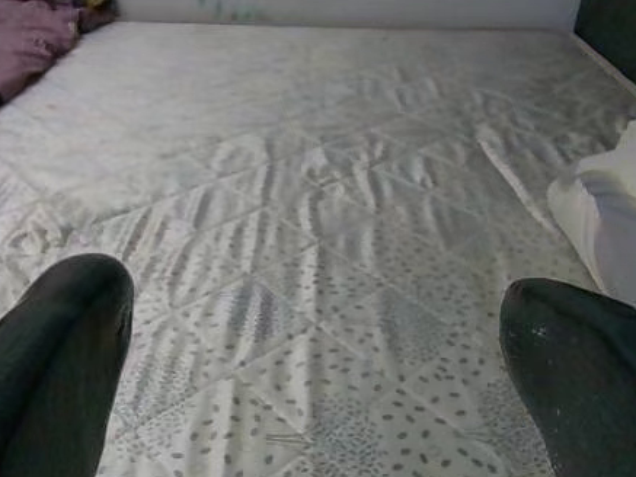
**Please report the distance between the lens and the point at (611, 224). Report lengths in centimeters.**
Somewhere near 60.3 cm.

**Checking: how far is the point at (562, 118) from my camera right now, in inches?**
It's 39.0 in away.

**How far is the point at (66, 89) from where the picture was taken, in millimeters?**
1030 mm.

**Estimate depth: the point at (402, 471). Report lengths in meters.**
Around 0.443 m.

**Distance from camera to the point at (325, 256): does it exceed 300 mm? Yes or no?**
yes

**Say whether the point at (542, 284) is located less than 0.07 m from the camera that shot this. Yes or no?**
no

